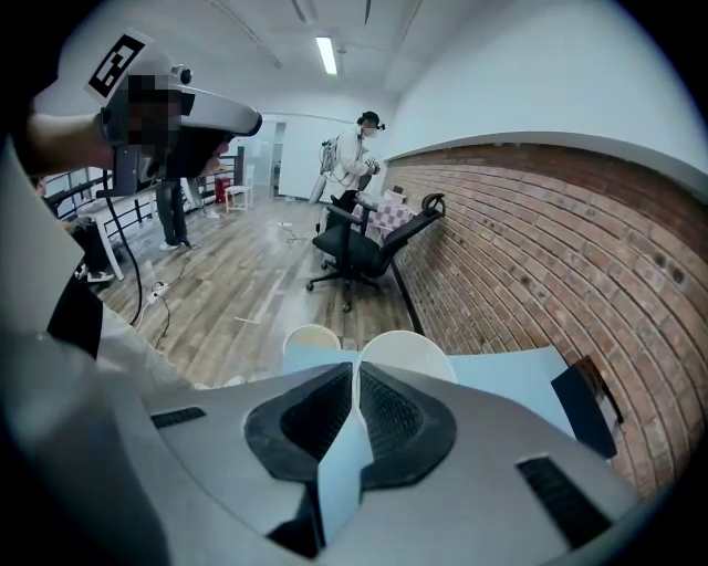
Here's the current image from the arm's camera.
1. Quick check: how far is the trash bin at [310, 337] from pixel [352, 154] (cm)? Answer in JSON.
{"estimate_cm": 170.7}
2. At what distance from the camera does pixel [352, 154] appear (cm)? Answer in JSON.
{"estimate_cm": 144.8}
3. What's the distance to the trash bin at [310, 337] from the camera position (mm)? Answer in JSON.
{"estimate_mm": 880}
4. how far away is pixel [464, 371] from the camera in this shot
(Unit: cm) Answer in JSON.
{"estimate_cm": 25.4}
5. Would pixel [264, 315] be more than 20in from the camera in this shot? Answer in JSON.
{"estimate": true}
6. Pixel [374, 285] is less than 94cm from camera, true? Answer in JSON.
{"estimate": false}
